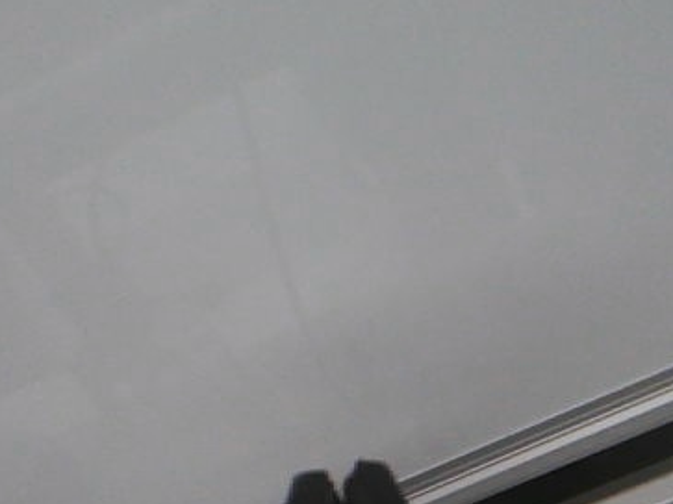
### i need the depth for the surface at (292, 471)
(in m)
I'd say 0.319m.

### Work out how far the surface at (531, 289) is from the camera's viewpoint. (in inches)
11.6in from the camera.

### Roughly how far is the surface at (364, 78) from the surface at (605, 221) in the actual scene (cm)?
Straight line: 8.9cm.

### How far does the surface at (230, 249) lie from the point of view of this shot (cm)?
Approximately 28.0cm.

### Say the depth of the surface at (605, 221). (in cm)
Approximately 28.4cm.

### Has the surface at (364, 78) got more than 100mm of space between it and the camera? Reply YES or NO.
YES

